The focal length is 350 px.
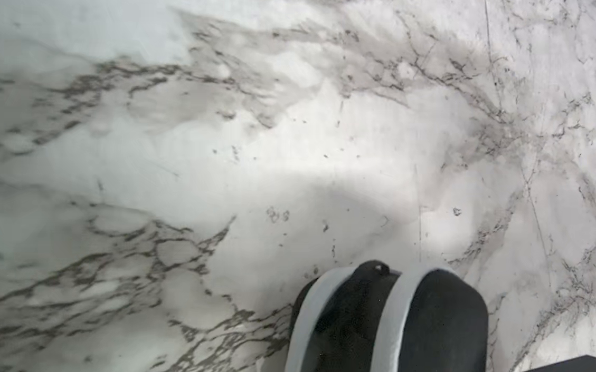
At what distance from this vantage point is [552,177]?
0.942 ft

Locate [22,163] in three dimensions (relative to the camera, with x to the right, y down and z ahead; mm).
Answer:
(-73, -4, 117)

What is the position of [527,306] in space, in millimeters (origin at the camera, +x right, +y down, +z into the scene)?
(177, 86, 237)

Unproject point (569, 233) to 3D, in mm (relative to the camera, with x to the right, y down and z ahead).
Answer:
(257, 40, 291)

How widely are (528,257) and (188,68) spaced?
258 millimetres

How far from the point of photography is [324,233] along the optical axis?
0.160 m

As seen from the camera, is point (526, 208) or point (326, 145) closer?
point (326, 145)

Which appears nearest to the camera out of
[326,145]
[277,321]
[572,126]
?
[277,321]

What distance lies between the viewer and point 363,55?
0.627 feet

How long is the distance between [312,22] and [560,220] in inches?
10.71

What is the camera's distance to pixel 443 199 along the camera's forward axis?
0.205 metres

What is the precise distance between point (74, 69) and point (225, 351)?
96mm

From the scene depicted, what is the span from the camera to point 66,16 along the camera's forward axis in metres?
0.130

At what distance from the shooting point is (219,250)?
0.137 meters

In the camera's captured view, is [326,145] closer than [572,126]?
Yes

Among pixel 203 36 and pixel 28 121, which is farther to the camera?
pixel 203 36

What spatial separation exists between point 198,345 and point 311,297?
0.138 ft

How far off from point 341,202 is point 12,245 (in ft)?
0.367

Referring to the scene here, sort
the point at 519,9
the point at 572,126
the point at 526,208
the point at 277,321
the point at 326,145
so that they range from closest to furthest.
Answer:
the point at 277,321
the point at 326,145
the point at 526,208
the point at 519,9
the point at 572,126

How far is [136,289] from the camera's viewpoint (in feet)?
0.402

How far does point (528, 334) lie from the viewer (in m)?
0.233

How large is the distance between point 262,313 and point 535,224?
241mm

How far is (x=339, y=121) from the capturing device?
0.175m
